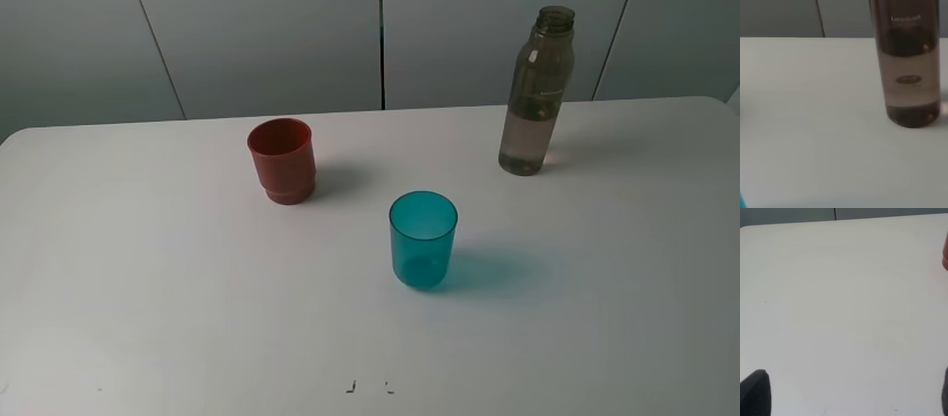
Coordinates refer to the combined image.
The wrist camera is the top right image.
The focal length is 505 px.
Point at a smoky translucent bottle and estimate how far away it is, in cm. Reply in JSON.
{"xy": [903, 51], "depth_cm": 49.3}
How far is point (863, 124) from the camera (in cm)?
56.0
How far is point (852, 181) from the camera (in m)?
0.50
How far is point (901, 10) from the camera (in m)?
0.46
